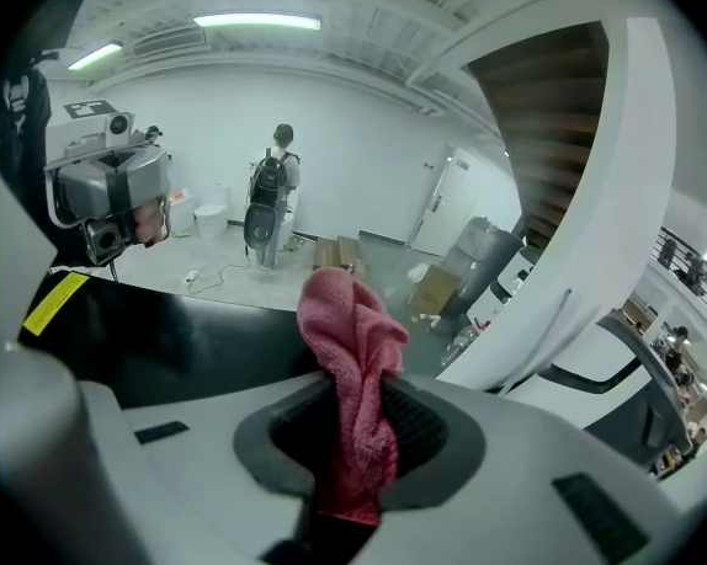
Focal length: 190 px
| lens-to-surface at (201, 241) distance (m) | 2.31 |
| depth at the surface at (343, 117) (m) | 2.22 |
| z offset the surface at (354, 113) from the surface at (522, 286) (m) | 1.59 |
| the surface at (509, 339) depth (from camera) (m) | 0.67 |
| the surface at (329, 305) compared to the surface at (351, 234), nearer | surface at (329, 305) |
